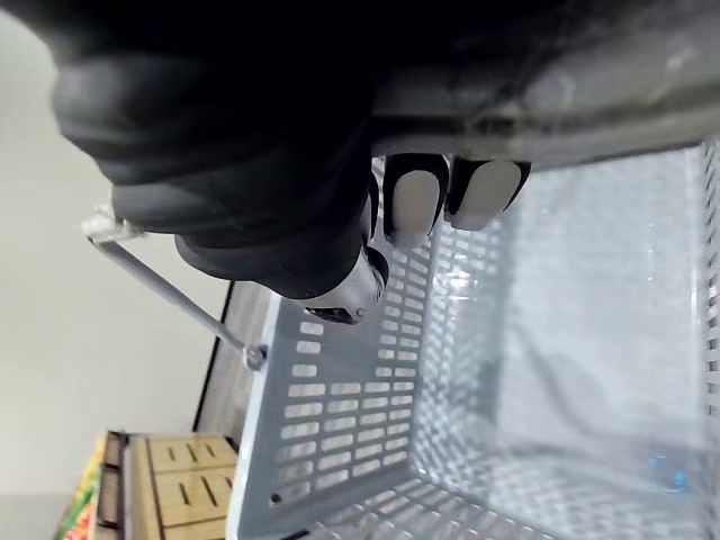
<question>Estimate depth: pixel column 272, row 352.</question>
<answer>210 mm from the camera.</answer>
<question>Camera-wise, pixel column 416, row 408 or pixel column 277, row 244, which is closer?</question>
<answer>Pixel column 277, row 244 sits closer.</answer>
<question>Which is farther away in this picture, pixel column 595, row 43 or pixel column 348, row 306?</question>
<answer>Probably pixel column 348, row 306.</answer>
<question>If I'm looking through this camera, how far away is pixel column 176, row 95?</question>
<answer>About 43 mm from the camera.</answer>
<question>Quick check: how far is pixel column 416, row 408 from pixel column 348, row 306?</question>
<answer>Best guess: 261 mm.</answer>
